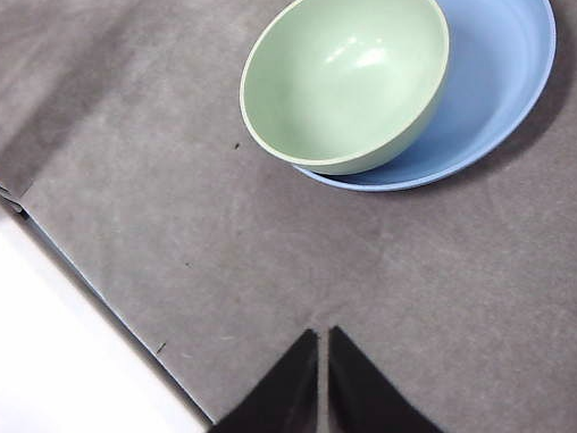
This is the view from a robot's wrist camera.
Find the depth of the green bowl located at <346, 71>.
37.3 cm.

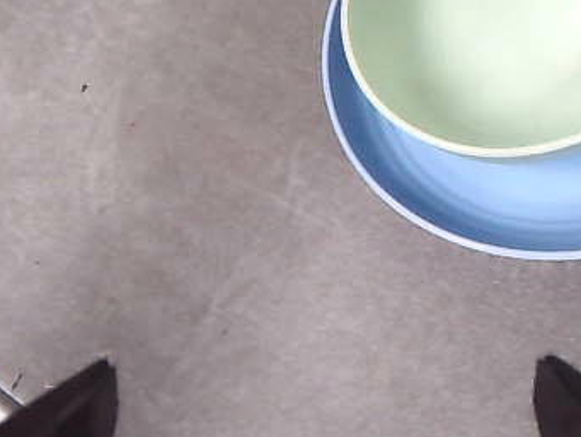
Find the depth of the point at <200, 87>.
40.0 cm.

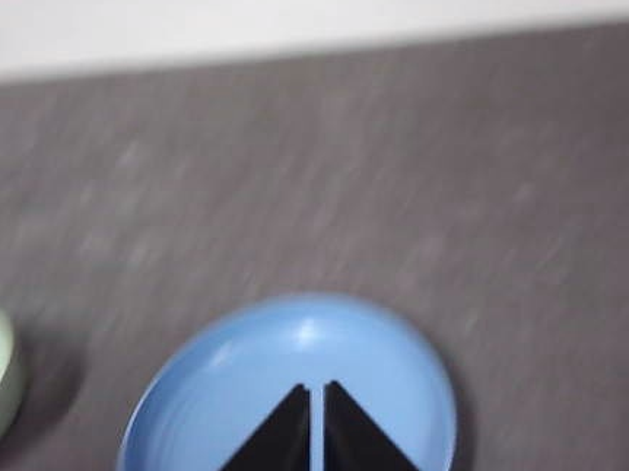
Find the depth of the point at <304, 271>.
51.6 cm.

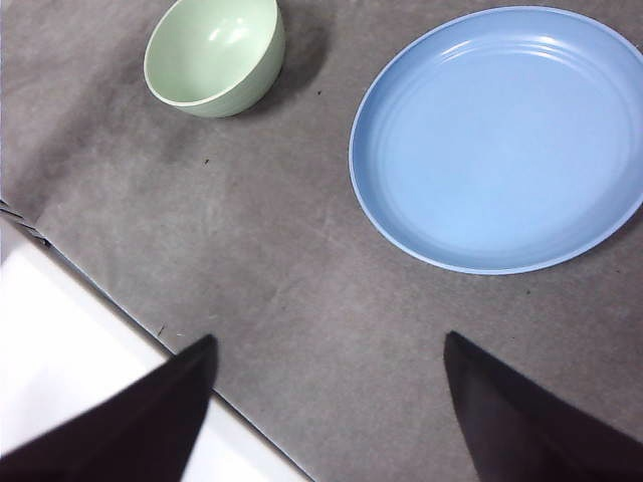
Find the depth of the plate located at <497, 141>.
32.9 cm.

